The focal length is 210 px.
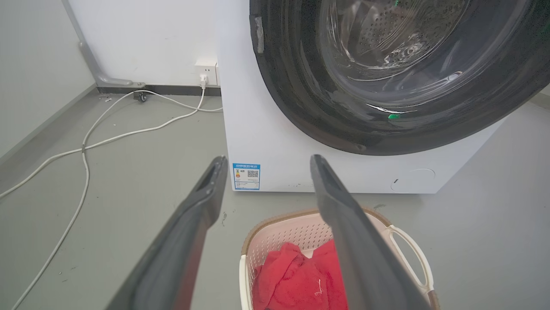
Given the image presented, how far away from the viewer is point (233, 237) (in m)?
0.54

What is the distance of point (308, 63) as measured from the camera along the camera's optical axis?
0.34m

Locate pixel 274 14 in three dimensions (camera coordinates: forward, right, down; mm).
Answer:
(280, 2, -179)

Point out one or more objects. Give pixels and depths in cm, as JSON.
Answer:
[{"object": "laundry basket", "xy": [279, 230], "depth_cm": 43.6}, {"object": "wall socket", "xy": [206, 71], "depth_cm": 100.1}]

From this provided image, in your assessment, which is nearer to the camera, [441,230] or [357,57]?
[357,57]

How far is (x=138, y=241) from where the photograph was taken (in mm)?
529

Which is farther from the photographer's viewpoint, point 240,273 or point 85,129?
point 85,129

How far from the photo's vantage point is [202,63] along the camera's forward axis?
981 mm

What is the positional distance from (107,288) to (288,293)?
0.41m

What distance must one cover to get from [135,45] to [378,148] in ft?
3.48

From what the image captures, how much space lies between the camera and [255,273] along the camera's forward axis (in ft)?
1.42

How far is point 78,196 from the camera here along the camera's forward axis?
0.62m

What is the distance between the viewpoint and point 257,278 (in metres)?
0.43

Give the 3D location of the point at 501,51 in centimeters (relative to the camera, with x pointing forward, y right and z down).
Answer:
(32.3, 37.8, -16.0)

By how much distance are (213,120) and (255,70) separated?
24.49 inches

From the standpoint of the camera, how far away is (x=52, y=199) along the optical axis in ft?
1.99

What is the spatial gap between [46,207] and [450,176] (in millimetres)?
1178

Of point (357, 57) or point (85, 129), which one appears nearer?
point (357, 57)
